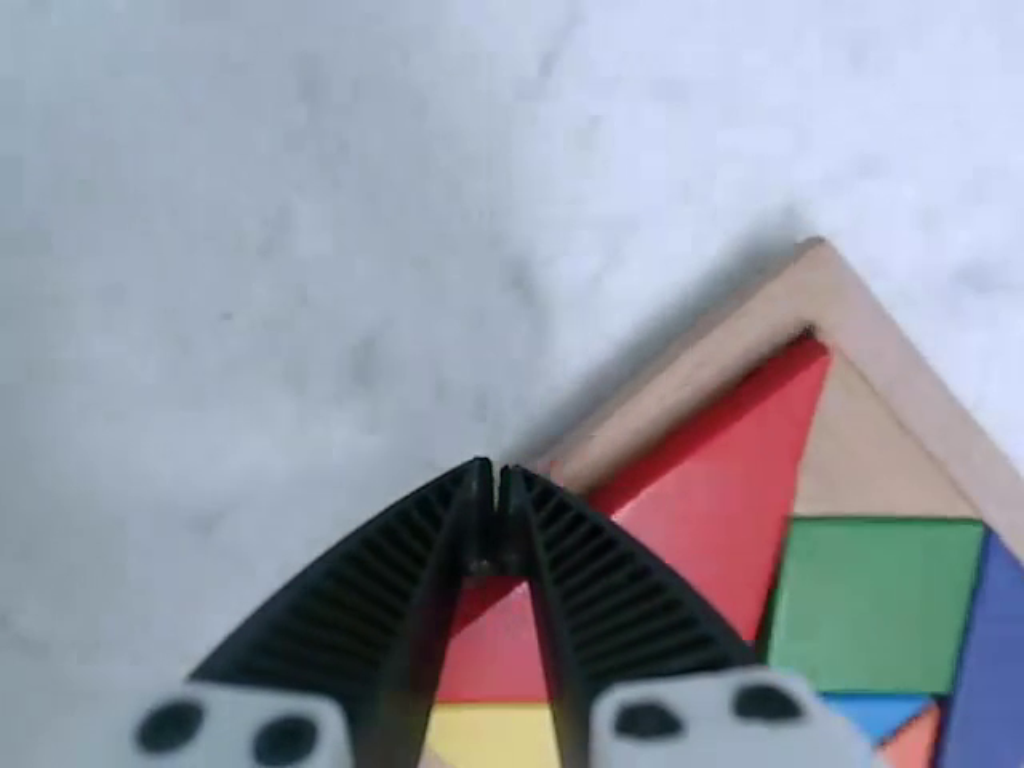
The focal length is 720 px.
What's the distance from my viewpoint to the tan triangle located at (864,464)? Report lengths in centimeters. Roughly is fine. 13 centimeters
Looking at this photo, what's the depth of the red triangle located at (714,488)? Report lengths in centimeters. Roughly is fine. 13 centimeters
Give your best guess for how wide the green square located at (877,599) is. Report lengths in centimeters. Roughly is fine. 4 centimeters
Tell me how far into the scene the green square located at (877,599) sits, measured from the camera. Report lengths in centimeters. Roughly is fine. 14 centimeters
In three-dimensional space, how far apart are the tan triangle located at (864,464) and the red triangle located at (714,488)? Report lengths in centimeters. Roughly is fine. 3 centimeters
